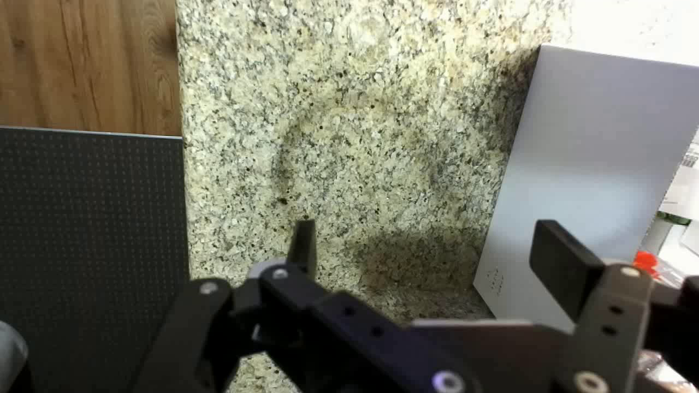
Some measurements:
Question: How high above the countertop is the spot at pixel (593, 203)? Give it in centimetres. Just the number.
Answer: 18.9

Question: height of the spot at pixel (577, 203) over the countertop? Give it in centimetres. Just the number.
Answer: 16.6

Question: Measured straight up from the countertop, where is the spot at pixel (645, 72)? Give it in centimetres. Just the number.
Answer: 19.1

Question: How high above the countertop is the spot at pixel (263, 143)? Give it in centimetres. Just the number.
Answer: 0.0

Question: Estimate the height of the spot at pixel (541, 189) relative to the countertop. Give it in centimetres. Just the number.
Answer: 9.9

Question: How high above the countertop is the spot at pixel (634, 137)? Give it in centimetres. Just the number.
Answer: 20.8

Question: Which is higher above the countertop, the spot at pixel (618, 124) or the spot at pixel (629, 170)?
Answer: spot at pixel (629, 170)

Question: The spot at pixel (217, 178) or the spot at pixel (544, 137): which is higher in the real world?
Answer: spot at pixel (544, 137)

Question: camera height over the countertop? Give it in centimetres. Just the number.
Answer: 53.5

